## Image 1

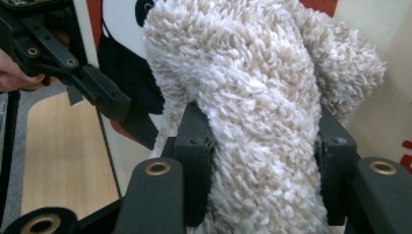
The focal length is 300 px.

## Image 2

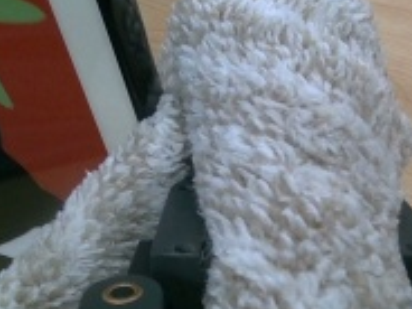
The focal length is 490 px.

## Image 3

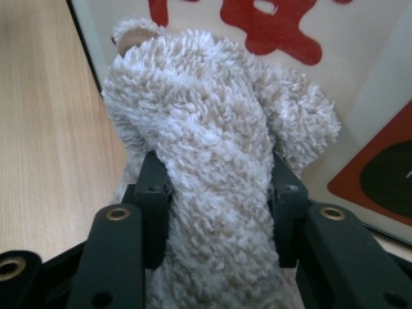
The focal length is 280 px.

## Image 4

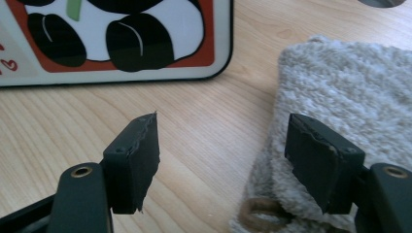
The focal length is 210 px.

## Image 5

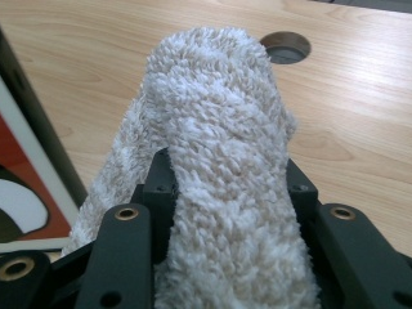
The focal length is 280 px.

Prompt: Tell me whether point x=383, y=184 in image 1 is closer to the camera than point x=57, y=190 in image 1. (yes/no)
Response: yes

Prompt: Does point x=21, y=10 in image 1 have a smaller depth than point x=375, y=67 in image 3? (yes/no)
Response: no

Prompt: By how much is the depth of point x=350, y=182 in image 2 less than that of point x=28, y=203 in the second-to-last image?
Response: 2.7 inches

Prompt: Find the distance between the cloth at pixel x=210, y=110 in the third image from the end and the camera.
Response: 3.2 inches

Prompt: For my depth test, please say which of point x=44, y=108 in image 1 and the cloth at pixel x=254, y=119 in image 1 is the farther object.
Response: point x=44, y=108 in image 1

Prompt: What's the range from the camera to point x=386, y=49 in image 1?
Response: 3.2 inches

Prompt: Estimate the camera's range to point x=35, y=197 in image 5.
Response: 6.0 inches

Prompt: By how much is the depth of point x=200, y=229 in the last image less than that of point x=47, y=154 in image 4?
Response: 3.7 inches

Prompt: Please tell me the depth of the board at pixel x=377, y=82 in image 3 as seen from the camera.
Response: 3.5 inches

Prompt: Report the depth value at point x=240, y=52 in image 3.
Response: 3.3 inches

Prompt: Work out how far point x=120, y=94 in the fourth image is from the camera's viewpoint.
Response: 7.2 inches

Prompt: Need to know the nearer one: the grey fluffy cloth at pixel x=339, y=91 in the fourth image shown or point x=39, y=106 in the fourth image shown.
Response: the grey fluffy cloth at pixel x=339, y=91 in the fourth image shown

